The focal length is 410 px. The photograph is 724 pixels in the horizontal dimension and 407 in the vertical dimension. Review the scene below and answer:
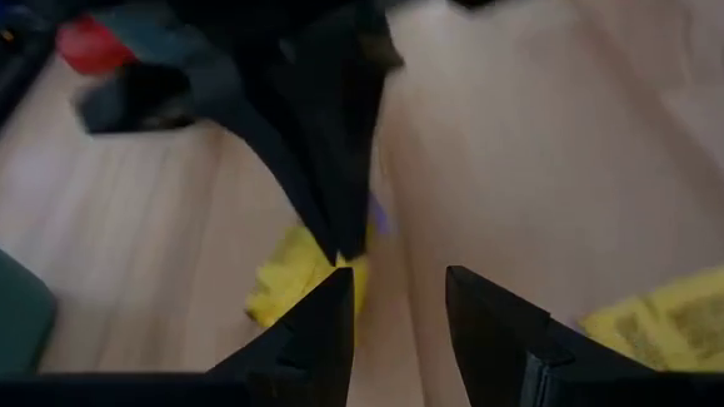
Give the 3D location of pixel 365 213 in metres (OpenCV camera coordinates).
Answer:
(0.001, 0.004, 0.156)

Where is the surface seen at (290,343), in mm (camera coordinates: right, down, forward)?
(-12, 23, 64)

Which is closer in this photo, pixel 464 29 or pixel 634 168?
pixel 634 168

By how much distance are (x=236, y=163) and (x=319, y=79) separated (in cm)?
15.3

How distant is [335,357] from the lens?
0.240 ft

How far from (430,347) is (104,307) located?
0.185 m

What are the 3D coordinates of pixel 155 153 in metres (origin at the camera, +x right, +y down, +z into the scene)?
(-0.156, -0.038, 0.303)

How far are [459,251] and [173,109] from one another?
0.139 metres

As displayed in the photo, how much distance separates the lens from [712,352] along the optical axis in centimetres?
12.2

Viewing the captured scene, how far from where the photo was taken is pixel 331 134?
0.138 m

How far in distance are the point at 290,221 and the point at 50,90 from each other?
1.276ft

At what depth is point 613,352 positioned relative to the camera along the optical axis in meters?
0.062

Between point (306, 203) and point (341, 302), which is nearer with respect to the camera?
point (341, 302)

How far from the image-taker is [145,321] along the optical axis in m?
0.211

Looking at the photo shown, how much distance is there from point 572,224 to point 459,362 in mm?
112

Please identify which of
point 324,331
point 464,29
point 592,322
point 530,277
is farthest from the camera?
point 464,29

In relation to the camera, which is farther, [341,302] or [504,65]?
[504,65]

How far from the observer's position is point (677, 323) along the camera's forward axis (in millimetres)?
129

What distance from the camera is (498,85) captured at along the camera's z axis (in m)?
0.242

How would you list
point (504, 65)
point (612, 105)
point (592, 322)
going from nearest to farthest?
point (592, 322), point (612, 105), point (504, 65)

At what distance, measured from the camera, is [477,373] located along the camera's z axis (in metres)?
0.083

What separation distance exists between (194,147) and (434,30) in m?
0.193

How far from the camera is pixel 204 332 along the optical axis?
0.197 metres
